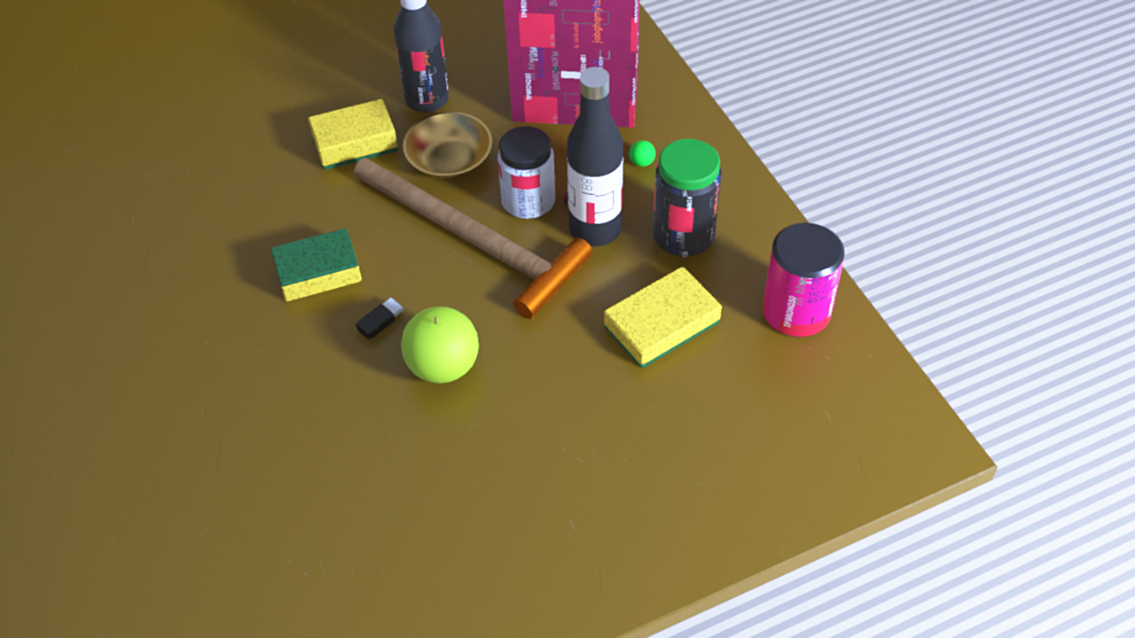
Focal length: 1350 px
Query: Along the viewing direction, how far away is the bottle at (595, 164)? Report lengths in feet. Round it.
Result: 5 feet
Query: Report the depth value at pixel (767, 315). Report lengths in feet. Round it.
Result: 5 feet
Query: From where this photo was taken, how far away is the sponge at (353, 134)? Report lengths in feet. Round it.
Result: 5 feet
Query: Please compare pixel (657, 223) and pixel (1019, 62) and say which is nearer to the camera.
Result: pixel (657, 223)
Query: What is the Euclidean distance between the sponge at (353, 134) and the bottle at (595, 164)? Report lengths in feet. Round it.
Result: 1 foot
Query: what is distance of the ball at (642, 153) to the camera
Report lengths in feet. Round it.
Result: 5 feet
Query: Along the viewing direction, how far away is pixel (230, 394)? Report lengths in feet. Round it.
Result: 5 feet
